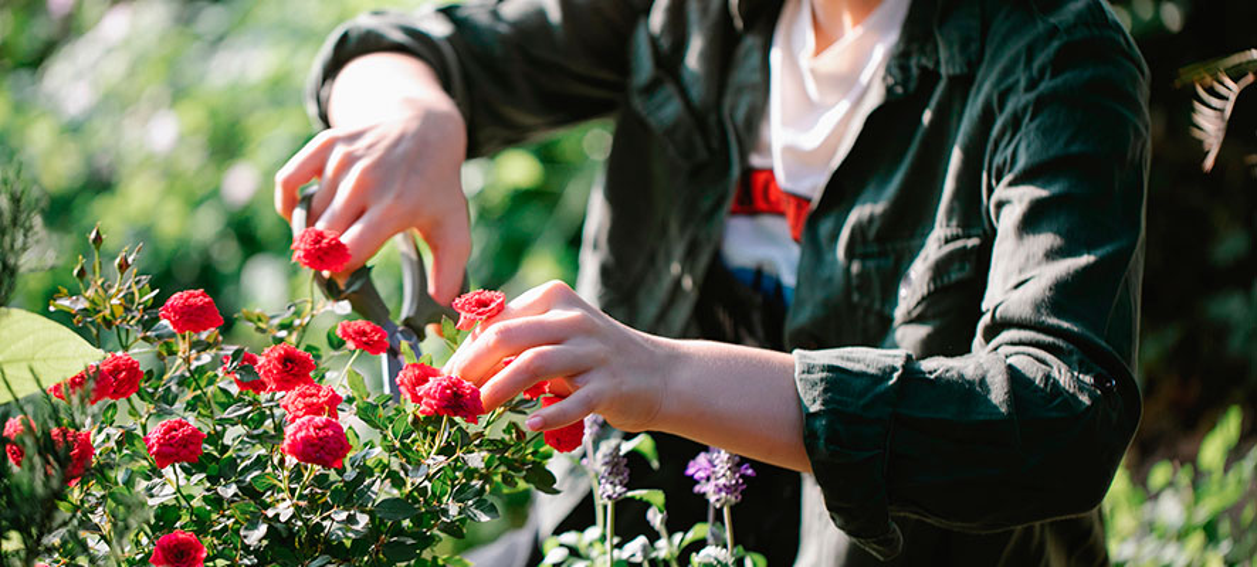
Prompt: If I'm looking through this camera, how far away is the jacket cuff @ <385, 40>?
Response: Around 1171 mm.

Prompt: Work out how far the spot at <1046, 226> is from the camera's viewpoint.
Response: Around 933 mm.

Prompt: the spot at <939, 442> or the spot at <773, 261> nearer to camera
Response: The spot at <939, 442>.

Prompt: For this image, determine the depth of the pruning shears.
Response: Around 980 mm.

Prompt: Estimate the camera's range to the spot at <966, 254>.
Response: Around 1015 mm.

